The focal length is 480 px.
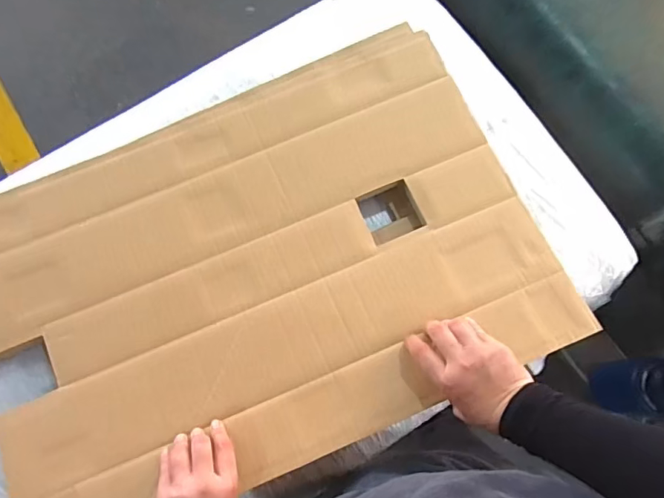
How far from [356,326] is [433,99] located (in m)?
0.316

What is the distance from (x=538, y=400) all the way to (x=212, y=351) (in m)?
0.355

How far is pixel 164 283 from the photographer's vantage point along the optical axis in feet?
1.928

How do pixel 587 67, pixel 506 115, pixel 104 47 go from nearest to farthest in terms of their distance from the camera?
pixel 506 115 < pixel 587 67 < pixel 104 47

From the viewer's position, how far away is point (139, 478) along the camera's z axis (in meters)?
0.505

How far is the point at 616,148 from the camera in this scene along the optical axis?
79.6 cm

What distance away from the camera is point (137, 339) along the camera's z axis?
568mm

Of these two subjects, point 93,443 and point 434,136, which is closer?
point 93,443

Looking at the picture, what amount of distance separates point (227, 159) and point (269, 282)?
17.3 cm

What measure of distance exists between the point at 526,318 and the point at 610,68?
0.494 meters

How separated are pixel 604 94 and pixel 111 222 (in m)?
0.750

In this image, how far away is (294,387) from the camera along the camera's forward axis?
0.545m

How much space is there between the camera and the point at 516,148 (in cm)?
71.8

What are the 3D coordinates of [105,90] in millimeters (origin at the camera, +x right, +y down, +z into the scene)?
(-723, -500, 1567)

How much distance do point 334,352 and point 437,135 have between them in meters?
0.310

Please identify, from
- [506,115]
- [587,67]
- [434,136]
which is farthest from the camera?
[587,67]

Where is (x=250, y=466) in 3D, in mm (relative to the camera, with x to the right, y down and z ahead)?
(-89, 236, 502)

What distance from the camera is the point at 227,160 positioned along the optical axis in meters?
0.635

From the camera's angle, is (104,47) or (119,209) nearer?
(119,209)

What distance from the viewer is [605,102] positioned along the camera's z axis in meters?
0.787

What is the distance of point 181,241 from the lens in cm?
60.1

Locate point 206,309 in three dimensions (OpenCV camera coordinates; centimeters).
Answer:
(-15.4, 7.5, 58.1)

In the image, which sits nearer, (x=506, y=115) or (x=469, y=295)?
(x=469, y=295)
